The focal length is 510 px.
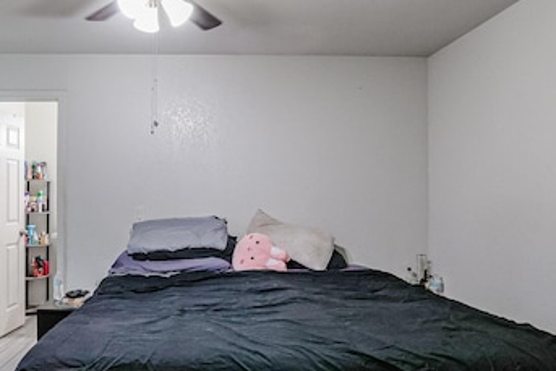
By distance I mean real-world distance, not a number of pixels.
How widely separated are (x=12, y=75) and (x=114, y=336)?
2799 mm

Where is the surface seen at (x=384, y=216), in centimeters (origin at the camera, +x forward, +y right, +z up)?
(416, 83, -25)

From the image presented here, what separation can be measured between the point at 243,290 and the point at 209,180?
4.69ft

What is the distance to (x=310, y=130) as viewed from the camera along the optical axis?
4.08 m

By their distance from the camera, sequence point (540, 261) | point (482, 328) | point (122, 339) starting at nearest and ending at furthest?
point (122, 339)
point (482, 328)
point (540, 261)

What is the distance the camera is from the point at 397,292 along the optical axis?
274 cm

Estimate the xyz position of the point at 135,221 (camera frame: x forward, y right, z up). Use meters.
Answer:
(3.83, -1.11, -0.28)

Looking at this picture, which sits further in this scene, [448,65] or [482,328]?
[448,65]

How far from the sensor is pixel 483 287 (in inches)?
137

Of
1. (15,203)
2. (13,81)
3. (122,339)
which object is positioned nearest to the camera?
(122,339)

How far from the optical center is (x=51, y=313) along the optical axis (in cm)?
300

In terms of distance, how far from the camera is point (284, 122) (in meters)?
4.05

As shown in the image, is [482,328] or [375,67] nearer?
[482,328]

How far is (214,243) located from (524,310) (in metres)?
1.90

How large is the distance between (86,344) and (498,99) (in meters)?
2.82

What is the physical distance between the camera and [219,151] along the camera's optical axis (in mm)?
3955

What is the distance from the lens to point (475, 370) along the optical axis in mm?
1683

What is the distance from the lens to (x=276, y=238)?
359cm

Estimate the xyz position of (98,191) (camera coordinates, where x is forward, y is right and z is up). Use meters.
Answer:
(3.79, -1.40, -0.05)

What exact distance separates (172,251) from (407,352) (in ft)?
6.63

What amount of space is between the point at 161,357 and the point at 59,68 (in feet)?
9.63

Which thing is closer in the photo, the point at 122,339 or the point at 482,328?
the point at 122,339

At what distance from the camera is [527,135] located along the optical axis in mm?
3055
